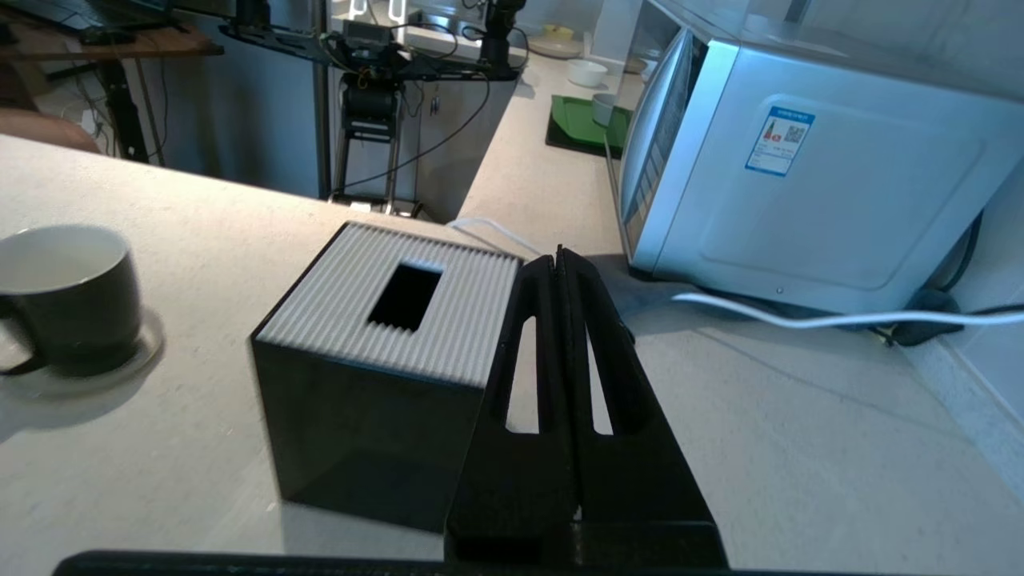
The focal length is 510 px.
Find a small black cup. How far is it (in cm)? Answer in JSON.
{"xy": [68, 296], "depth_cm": 34.4}
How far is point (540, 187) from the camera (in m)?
0.812
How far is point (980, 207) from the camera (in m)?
0.547
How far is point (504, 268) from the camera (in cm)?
34.6
